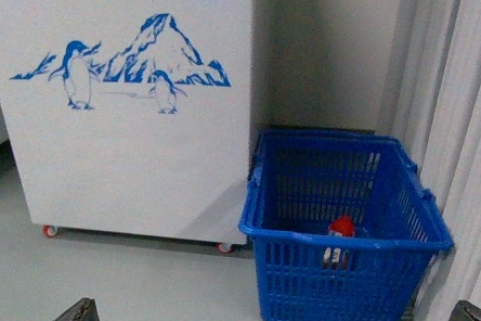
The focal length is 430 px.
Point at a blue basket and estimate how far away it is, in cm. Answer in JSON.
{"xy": [297, 290], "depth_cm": 79.4}
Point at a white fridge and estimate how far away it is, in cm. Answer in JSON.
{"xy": [129, 56], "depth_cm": 78.7}
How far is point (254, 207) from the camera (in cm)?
77.1
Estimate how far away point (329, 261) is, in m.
0.742
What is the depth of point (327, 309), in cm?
81.2
